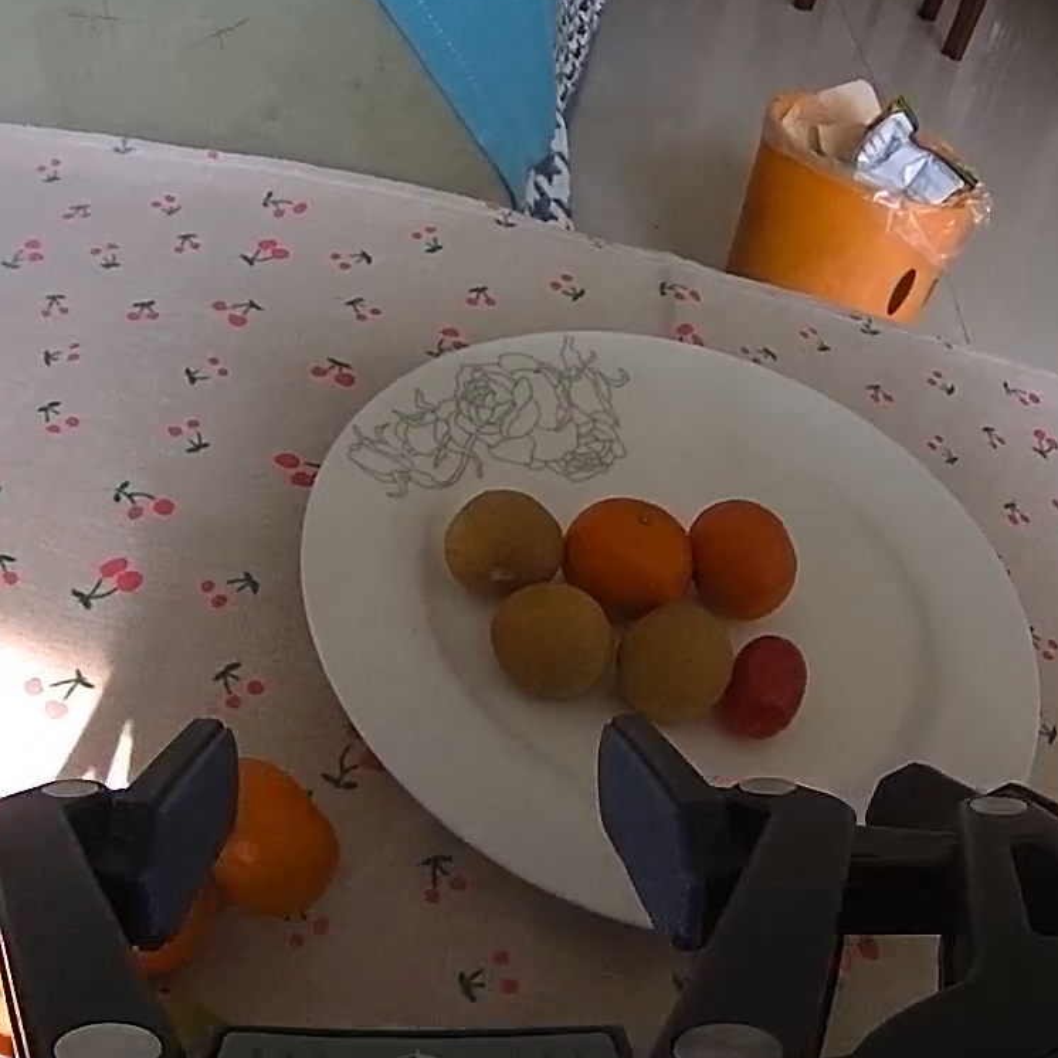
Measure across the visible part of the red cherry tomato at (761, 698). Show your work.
Physical span ~ 2.6 cm
Endpoints: (747, 738), (784, 639)
Span in the image = sqrt((784 - 747)**2 + (738 - 639)**2) = 106 px
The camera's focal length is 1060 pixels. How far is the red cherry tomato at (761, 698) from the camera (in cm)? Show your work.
Depth = focal length * physical span / span in the image = 1060 * 2.6 / 106 = 26.0 cm
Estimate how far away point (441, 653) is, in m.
0.25
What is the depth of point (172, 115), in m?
0.40
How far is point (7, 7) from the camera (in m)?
0.37
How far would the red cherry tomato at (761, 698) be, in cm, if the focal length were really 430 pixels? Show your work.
Depth = focal length * physical span / span in the image = 430 * 2.6 / 106 = 10.5 cm
